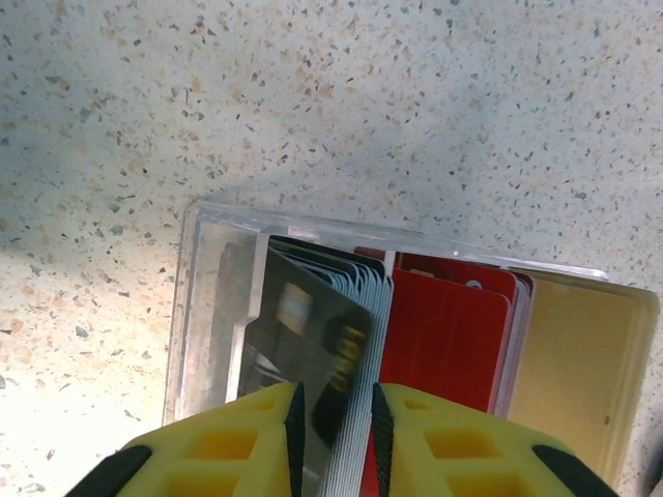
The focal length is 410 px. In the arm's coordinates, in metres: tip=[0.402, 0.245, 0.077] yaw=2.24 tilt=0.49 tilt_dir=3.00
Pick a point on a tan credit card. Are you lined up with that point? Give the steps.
Tan credit card: at (593, 326)
Spot straight below the gripper: (335, 399)
Gap right in the picture ≈ 0.063 m
Gap up in the picture ≈ 0.014 m
Picture right, in the arm's axes = (cos(yaw), sin(yaw)) = (cos(2.24), sin(2.24)) = (-0.620, 0.784)
Picture up, in the arm's axes = (-sin(yaw), cos(yaw)) = (-0.784, -0.620)
Move = gap right · picture right + gap up · picture up = 0.063 · (-0.620, 0.784) + 0.014 · (-0.784, -0.620) = (-0.050, 0.041) m
Target = tip + move = (0.402, 0.245) + (-0.050, 0.041) = (0.352, 0.286) m
Distance to move = √((-0.050)² + 0.041²) = 0.065 m
Lined up (within 0.02 m)? 0.065 ≥ 0.02, so no
